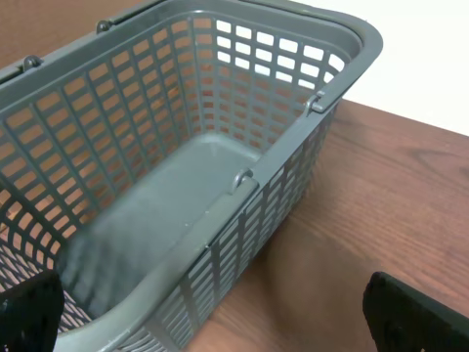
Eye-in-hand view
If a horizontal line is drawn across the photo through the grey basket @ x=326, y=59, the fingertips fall below it.
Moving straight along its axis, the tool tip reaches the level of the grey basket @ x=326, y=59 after 0.333 meters.
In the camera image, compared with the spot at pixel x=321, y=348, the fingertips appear higher.
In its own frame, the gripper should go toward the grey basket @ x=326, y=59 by 0.138 meters to the right and 0.032 meters up.
